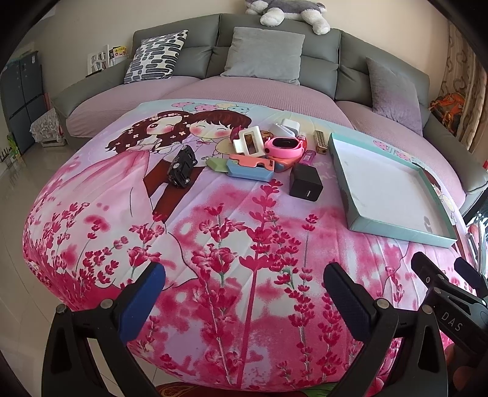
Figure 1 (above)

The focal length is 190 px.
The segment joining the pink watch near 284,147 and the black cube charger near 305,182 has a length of 9.5 centimetres.
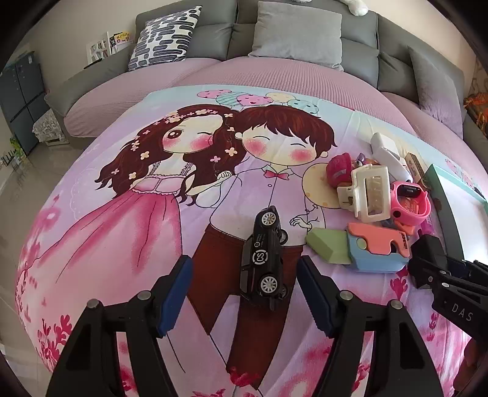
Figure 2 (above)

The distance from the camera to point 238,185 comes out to 18.2 centimetres.
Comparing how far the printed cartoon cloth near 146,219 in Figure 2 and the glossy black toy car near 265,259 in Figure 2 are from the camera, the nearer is the glossy black toy car.
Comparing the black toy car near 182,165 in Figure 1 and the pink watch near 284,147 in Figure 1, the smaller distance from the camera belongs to the black toy car.
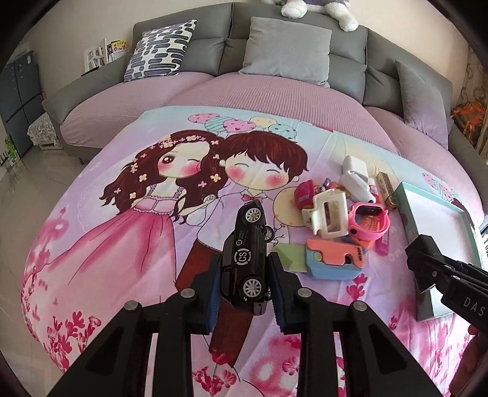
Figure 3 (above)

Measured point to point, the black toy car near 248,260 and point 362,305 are 6.2 centimetres apart.
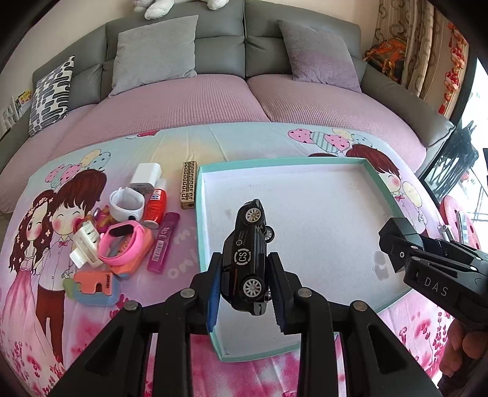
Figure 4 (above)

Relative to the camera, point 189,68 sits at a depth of 60.3 centimetres.
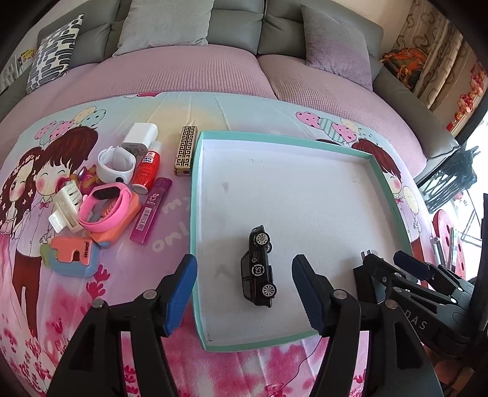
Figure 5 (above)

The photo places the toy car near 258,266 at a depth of 14.8 centimetres.
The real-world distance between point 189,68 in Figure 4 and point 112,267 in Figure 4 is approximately 79.9 centimetres.
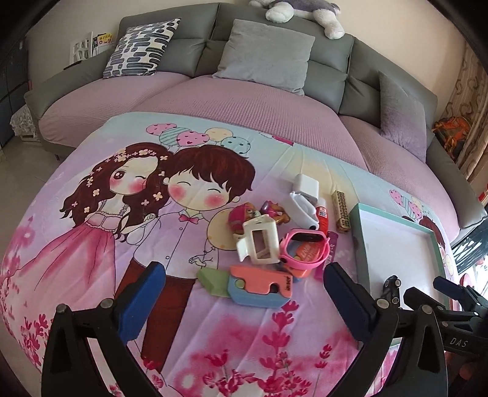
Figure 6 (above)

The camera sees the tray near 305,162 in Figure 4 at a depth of 27.3 centimetres.
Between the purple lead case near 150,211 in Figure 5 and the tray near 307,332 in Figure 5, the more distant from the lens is the purple lead case.
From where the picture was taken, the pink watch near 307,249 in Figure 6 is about 22.2 centimetres away.
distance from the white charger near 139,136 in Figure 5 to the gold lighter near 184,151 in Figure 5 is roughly 6.8 centimetres
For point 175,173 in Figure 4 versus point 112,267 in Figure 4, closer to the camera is point 112,267 in Figure 4.
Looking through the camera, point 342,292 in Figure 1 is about 8.3 centimetres away.
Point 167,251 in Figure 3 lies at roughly 18.3 centimetres from the camera.
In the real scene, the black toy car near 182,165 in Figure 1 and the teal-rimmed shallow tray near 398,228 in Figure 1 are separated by 32.1 centimetres, point to point.
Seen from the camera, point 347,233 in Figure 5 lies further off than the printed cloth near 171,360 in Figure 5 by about 9.6 centimetres.
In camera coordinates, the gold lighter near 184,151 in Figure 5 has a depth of 21.8 centimetres.
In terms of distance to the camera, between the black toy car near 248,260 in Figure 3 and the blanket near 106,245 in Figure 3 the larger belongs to the blanket.
